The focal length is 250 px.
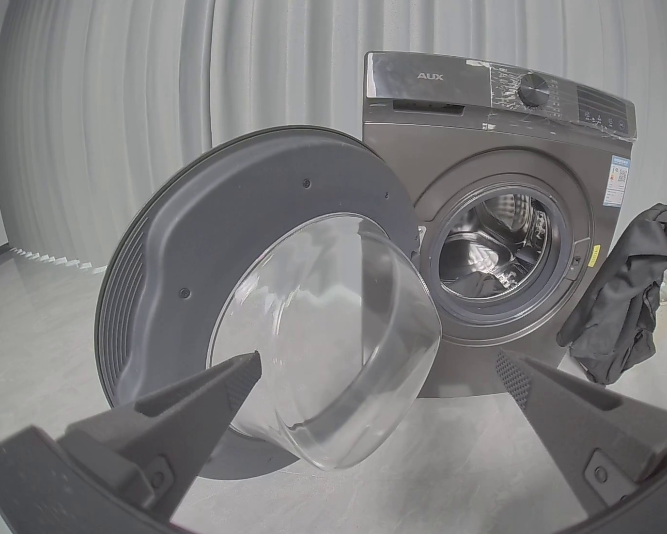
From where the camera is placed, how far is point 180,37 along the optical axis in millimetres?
701

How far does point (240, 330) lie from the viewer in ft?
0.684

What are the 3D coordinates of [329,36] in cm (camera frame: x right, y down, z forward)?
(-4.8, -83.1, 69.1)

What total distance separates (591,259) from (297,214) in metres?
0.637

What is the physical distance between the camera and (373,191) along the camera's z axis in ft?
0.918

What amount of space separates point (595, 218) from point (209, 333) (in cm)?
68.3

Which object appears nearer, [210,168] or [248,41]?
[210,168]

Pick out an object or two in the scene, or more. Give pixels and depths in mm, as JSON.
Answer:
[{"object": "open door", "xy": [266, 283], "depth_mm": 213}]

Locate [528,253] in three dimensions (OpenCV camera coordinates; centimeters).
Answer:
(48.7, -1.8, 51.9)

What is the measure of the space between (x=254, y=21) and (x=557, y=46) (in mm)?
1204

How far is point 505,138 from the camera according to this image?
0.330m

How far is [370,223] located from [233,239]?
0.169 metres

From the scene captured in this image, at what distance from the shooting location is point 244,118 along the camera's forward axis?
865 millimetres

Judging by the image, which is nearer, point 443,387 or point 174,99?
point 443,387

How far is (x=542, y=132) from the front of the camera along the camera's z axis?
30.5 cm

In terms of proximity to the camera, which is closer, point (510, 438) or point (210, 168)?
point (210, 168)

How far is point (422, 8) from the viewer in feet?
1.823

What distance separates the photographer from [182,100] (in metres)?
0.829
